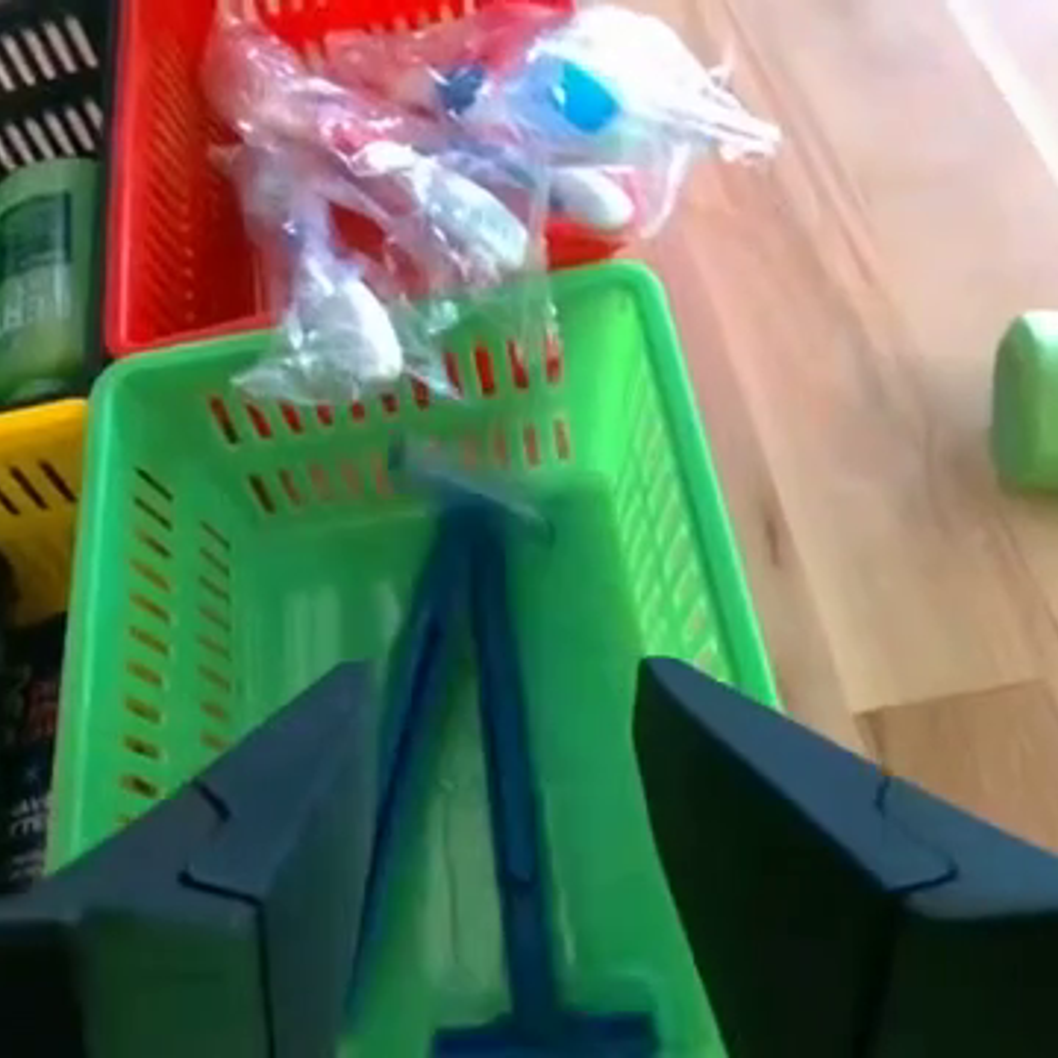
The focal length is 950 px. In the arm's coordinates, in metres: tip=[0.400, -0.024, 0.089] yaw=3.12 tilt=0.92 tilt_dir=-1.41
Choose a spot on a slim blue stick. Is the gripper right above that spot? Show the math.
Slim blue stick: pixel (512, 771)
Spot straight below the gripper: (590, 852)
Offset right in the image ≈ -0.013 m
Offset up in the image ≈ 0.015 m
Image right, in the arm's axes = (cos(yaw), sin(yaw)) = (cos(3.12), sin(3.12)) = (-1.000, 0.022)
Image up, in the arm's axes = (-sin(yaw), cos(yaw)) = (-0.022, -1.000)
Move = offset right × image right + offset up × image up = -0.013 × (-1.000, 0.022) + 0.015 × (-0.022, -1.000) = (0.013, -0.015) m
New position = tip + move = (0.400, -0.024) + (0.013, -0.015) = (0.413, -0.039) m
Length of the move = √(0.013² + (-0.015)²) = 0.01985 m
Lined up (within 0.02 m)? 0.01985 < 0.02, so yes
